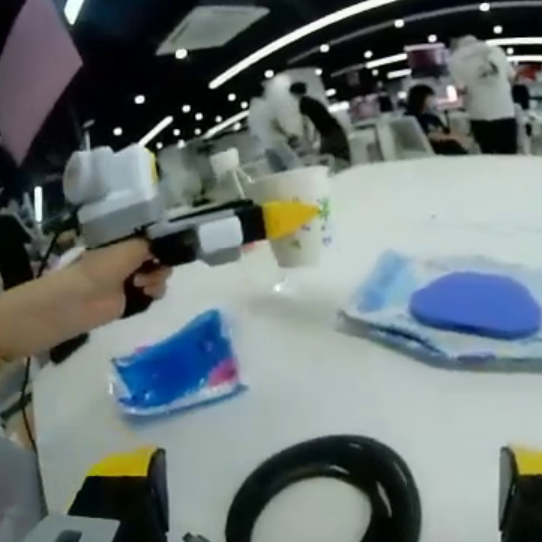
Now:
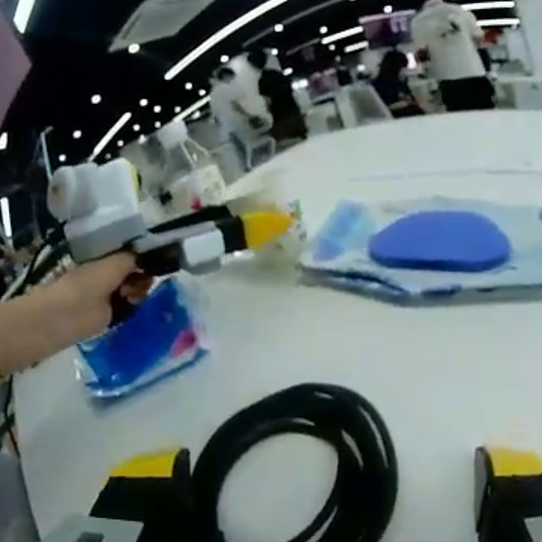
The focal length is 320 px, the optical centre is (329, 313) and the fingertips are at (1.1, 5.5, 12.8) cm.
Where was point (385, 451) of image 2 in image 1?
[412, 500]
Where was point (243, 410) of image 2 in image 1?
[282, 452]
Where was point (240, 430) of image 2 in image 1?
[278, 470]
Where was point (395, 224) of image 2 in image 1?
[437, 282]
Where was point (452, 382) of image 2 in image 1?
[477, 446]
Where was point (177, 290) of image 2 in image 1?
[221, 321]
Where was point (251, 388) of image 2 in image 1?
[290, 431]
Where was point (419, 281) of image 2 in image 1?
[456, 345]
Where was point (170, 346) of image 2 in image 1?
[208, 374]
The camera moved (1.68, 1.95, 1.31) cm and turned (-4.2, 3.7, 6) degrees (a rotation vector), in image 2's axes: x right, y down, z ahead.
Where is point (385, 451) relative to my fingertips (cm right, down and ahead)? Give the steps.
Match in image 1: (412, 500)
Lens distortion: too large to triangulate
Estimated depth ≈ 12.7 cm
Right of the camera ≈ 2.4 cm
Down from the camera ≈ 5.9 cm
From the fingertips = (right, down, depth) - fingertips = (2.4, 5.9, 12.7) - (1.1, 5.5, 12.8) = (1.3, 0.4, -0.1) cm
Between the fingers? yes
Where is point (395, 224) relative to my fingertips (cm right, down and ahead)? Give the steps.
Match in image 1: (437, 282)
Lens distortion: too large to triangulate
Estimated depth ≈ 26.0 cm
Right of the camera ≈ 5.6 cm
Down from the camera ≈ -7.6 cm
From the fingertips = (right, down, depth) - fingertips = (5.6, -7.6, 26.0) - (1.1, 5.5, 12.8) = (4.5, -13.1, 13.2) cm
Between the fingers? no
